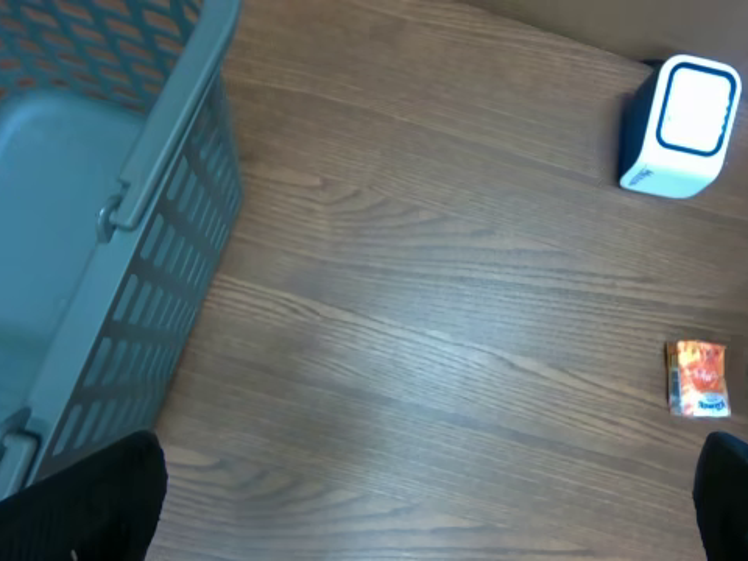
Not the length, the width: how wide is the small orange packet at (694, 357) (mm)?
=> Roughly 54mm.
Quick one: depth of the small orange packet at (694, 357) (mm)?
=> The small orange packet at (694, 357) sits about 510mm away.
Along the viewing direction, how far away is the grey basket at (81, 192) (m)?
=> I'd estimate 0.472m.
